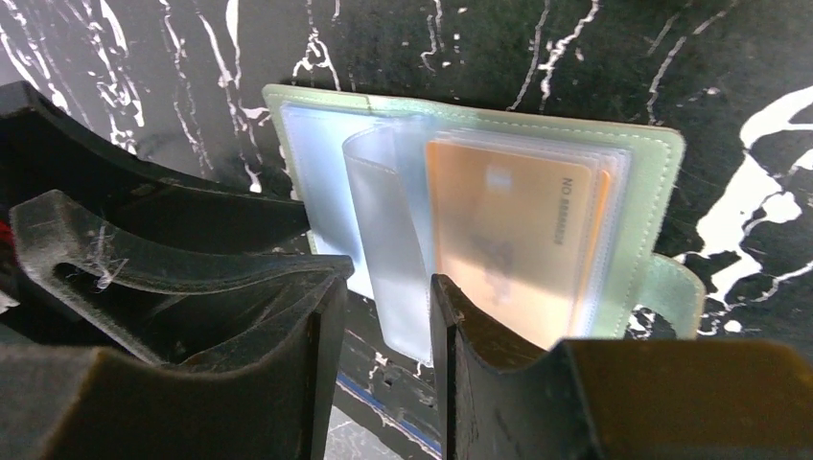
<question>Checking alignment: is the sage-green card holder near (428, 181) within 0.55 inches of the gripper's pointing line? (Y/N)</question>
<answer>N</answer>
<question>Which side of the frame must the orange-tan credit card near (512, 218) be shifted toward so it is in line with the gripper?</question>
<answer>left</answer>
